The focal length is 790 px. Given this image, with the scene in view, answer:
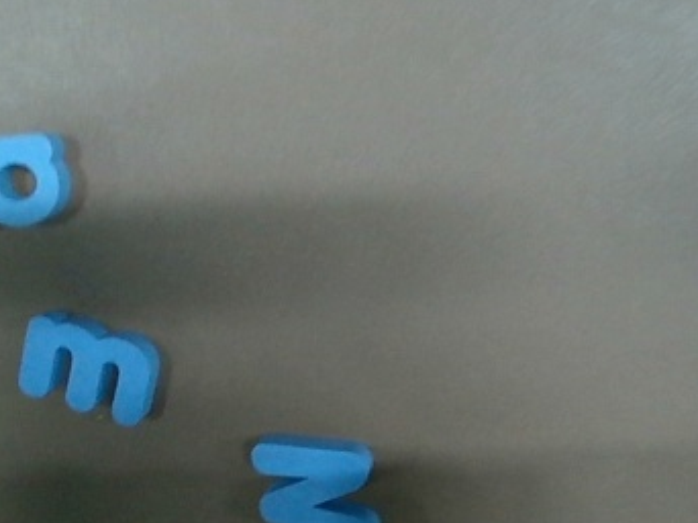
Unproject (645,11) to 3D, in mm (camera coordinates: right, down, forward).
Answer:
(72, -61, 190)

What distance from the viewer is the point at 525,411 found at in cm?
21.0

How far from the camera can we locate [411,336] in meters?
0.212

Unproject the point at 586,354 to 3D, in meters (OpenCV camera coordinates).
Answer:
(0.063, 0.024, 0.205)

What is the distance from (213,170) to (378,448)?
8.8 cm

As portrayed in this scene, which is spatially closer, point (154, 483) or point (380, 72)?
point (380, 72)

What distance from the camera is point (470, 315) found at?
0.683ft

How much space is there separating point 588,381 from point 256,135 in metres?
0.109

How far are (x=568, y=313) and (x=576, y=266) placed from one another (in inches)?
0.49

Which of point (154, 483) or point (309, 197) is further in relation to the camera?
point (154, 483)

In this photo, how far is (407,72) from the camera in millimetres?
201

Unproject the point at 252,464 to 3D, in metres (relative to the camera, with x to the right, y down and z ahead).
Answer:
(-0.027, 0.058, 0.224)

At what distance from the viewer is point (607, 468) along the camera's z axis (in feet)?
0.687

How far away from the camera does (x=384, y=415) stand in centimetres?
21.6

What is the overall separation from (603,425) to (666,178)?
6.7 cm

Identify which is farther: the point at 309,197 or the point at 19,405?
the point at 19,405

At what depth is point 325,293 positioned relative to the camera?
213mm

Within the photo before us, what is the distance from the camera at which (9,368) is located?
0.230m

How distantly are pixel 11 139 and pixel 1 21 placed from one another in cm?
3.3

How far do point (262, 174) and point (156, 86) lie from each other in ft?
0.118

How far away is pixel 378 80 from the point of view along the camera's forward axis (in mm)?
202
